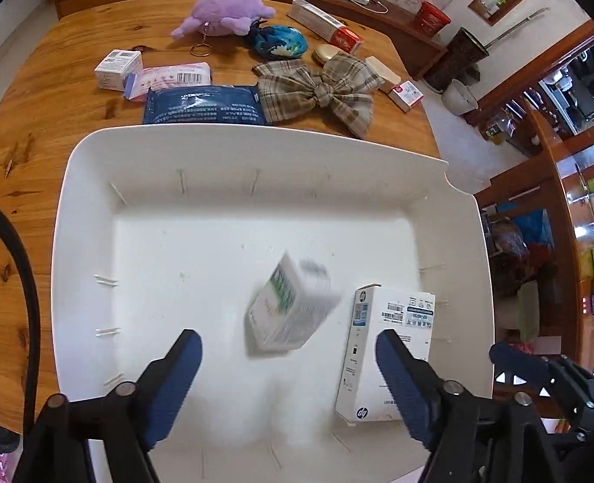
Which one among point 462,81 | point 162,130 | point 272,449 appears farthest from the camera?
point 462,81

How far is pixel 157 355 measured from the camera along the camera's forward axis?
0.168 meters

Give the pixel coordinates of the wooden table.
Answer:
(1, 189)

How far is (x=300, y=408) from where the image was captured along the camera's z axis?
189 millimetres

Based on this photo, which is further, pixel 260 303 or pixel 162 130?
pixel 260 303

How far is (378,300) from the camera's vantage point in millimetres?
202

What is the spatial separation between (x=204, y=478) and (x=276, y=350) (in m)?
0.114

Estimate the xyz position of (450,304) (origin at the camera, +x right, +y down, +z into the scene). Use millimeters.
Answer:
(139, 53, 210)

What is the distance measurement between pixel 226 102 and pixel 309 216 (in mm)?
126

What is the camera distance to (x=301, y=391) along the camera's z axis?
0.633 feet

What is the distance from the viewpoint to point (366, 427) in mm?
194

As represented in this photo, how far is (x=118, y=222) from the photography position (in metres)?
0.179

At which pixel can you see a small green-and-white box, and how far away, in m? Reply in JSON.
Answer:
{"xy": [289, 309], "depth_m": 0.155}

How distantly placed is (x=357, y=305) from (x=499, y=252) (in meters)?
1.167

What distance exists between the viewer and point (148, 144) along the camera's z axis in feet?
0.458

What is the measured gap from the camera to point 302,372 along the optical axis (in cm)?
19.8

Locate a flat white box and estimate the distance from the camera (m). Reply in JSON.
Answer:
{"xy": [363, 364], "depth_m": 0.188}

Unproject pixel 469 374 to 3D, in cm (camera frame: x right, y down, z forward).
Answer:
(14.9, 10.8, 17.3)

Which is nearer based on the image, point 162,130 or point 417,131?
point 162,130

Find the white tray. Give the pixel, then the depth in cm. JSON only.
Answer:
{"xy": [79, 215], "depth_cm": 12.2}

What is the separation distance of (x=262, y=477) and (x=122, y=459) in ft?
0.483
